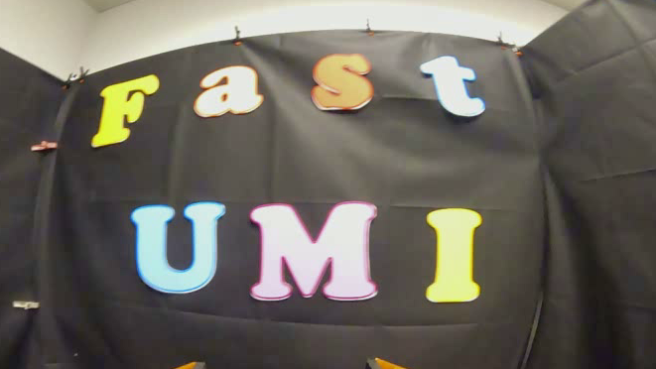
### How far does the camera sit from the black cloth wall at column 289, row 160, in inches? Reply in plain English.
Along the camera's viewing axis, the black cloth wall at column 289, row 160 is 37.7 in out.

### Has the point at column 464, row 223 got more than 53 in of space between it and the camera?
Nope

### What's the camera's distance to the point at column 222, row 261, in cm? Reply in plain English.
The point at column 222, row 261 sits 87.3 cm from the camera.

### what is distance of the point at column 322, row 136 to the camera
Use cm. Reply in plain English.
In camera coordinates, the point at column 322, row 136 has a depth of 97.5 cm.

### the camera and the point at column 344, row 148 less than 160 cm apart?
Yep

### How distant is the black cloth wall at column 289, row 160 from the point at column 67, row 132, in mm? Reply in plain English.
The direct distance between the point at column 67, row 132 and the black cloth wall at column 289, row 160 works out to 991 mm.

